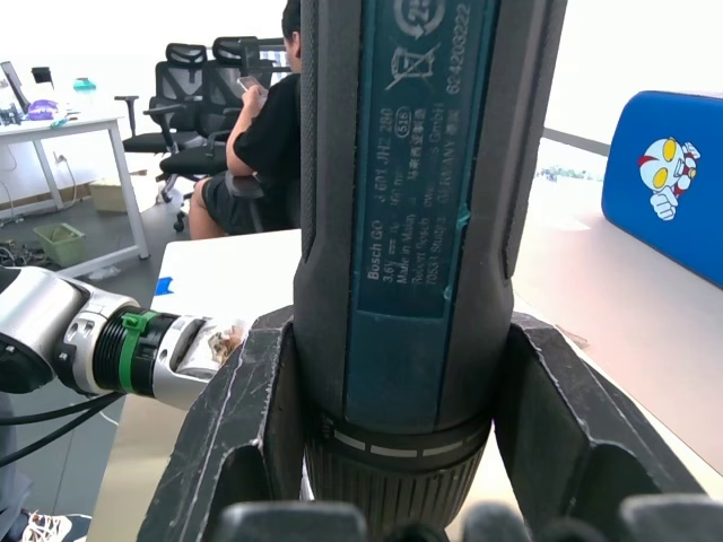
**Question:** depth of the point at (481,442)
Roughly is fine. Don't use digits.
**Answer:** Seventy-nine millimetres

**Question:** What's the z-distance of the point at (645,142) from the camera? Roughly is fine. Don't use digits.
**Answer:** Five hundred seventy-nine millimetres

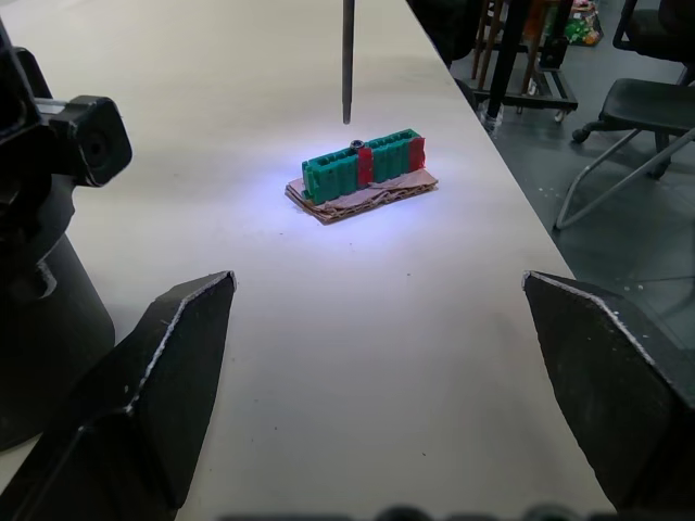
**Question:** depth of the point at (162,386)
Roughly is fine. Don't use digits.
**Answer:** Sixty-four millimetres

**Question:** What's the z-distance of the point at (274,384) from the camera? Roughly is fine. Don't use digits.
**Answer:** One hundred two millimetres

